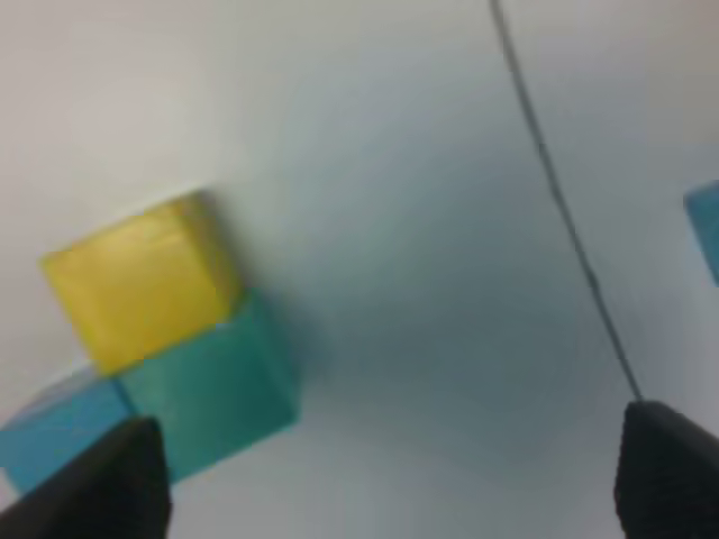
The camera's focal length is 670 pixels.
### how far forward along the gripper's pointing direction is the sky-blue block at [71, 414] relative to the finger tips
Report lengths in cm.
6.7 cm.

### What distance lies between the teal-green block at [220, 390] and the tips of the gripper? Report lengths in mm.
92 mm.

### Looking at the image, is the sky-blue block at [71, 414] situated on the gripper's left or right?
Left.

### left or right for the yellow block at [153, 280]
Left.

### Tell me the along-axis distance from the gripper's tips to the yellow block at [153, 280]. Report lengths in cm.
7.9 cm.

